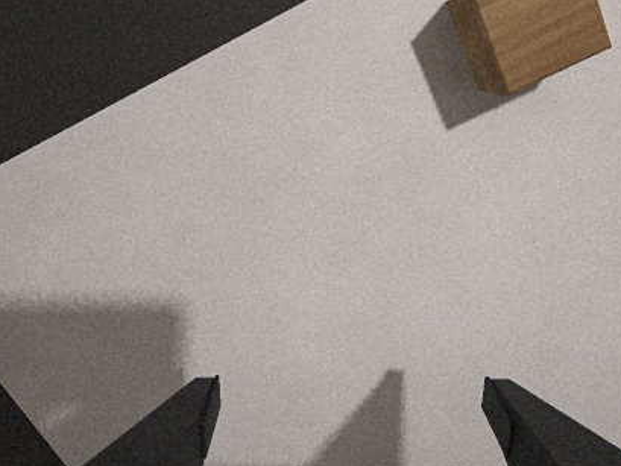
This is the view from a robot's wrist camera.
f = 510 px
Depth comparison of the block at (530, 20) and pixel (173, 219): the farther is pixel (173, 219).
Comparing pixel (328, 430) with pixel (538, 102), the nearer to the camera is pixel (538, 102).
The scene depth at pixel (579, 107) is 15.4cm.
The distance between the lens and pixel (345, 351) is 18.6cm.
The distance of the block at (530, 20) from pixel (173, 219) is about 12.1cm.
